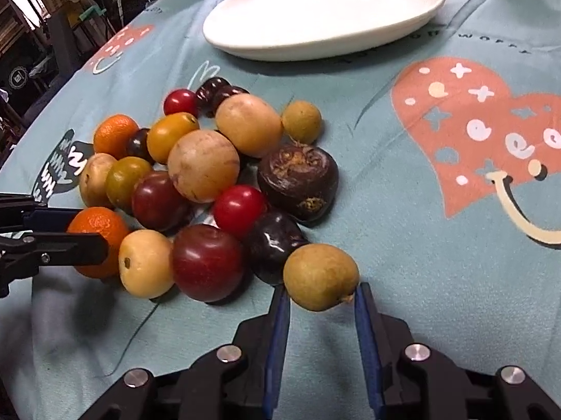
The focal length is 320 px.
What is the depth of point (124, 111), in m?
0.284
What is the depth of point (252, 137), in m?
0.184
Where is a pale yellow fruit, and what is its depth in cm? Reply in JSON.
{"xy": [146, 273], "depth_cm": 14.5}
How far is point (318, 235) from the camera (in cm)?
17.0
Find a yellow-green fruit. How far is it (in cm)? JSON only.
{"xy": [301, 117], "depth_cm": 18.9}
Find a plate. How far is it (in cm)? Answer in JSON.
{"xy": [318, 12], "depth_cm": 29.8}
